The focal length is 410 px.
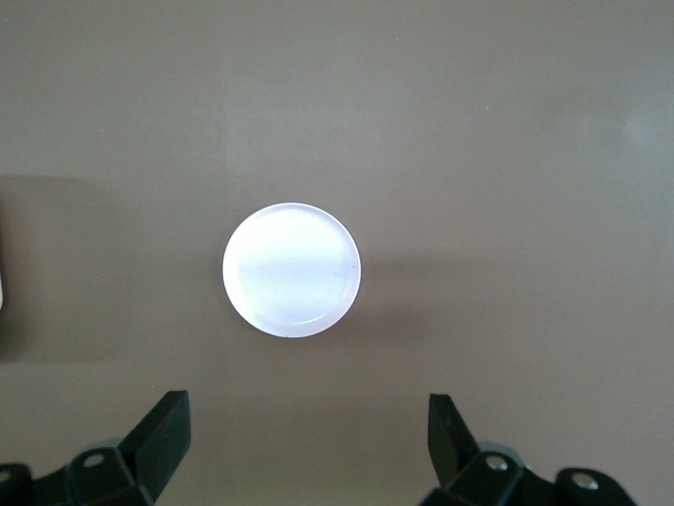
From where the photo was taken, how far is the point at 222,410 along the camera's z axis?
0.596 m

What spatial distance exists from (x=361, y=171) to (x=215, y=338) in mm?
312

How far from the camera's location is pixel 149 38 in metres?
0.511

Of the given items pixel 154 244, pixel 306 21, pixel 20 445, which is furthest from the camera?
pixel 20 445

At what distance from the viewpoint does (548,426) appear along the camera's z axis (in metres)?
0.623

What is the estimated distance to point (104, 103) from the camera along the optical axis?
0.521m

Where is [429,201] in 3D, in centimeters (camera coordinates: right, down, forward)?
(12.3, -7.3, 55.9)

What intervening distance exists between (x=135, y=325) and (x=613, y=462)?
2.490ft

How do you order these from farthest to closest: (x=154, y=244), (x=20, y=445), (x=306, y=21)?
(x=20, y=445) → (x=154, y=244) → (x=306, y=21)

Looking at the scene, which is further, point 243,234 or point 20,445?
point 20,445

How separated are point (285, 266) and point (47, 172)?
336 mm

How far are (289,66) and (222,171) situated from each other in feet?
0.526

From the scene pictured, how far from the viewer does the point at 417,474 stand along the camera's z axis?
62.7 cm

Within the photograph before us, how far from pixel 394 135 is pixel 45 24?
45.8 centimetres

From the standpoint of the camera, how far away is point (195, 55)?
20.35 inches

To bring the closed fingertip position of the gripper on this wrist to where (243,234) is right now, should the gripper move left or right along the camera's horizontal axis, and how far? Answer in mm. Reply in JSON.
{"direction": "left", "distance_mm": 118}

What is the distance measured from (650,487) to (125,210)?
0.901m

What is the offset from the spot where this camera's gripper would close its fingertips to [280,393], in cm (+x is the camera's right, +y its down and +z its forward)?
(-7.6, 14.3, 43.2)

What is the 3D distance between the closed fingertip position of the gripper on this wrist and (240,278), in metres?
0.416

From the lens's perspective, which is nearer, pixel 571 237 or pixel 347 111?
pixel 347 111

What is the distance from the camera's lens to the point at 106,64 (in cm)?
51.4

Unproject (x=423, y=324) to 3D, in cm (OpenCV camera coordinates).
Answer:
(12.1, 10.0, 58.8)

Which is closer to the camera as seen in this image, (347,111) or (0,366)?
(347,111)

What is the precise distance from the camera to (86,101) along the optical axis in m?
0.520

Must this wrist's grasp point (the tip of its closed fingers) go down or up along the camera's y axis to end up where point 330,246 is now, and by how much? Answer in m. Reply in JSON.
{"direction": "up", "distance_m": 0.072}

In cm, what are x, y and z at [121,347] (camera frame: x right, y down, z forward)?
(-31.0, 13.1, 57.5)

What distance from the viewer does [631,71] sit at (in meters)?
0.542
